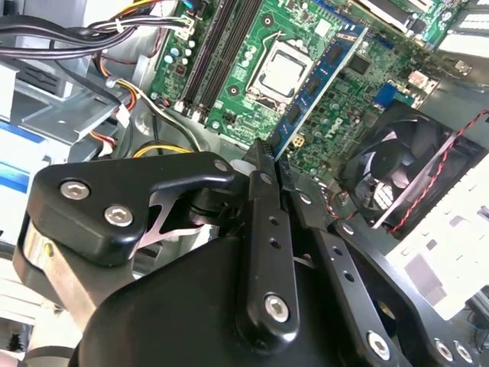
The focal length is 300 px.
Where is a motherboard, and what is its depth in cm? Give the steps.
Position in the image: (258, 68)
Opposite edges: (150, 89), (432, 89)
Apparent size = 432 - 150 = 282 px
Real size ≈ 28.4 cm
Depth = focal length × real size / apparent size = 300 × 28.4 / 282 = 30.2 cm
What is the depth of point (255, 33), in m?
0.296
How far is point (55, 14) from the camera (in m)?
0.299
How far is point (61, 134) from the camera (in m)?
0.199
